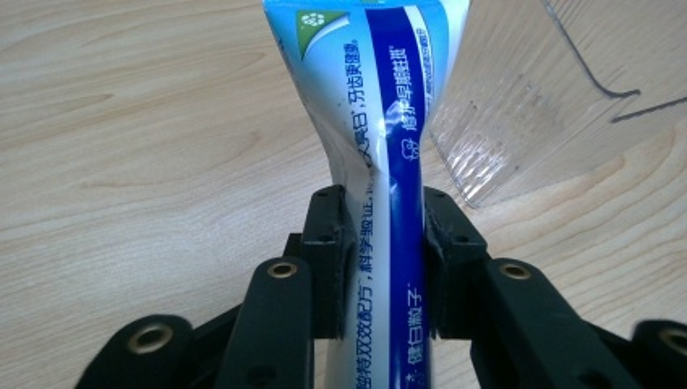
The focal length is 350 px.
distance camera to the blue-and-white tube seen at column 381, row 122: 8.1cm.
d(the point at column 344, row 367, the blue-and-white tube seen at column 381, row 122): 5.6cm.
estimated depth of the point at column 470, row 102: 17.6cm.
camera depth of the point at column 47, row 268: 17.0cm.
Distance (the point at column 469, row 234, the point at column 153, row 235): 16.4cm.
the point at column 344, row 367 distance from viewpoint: 7.8cm.
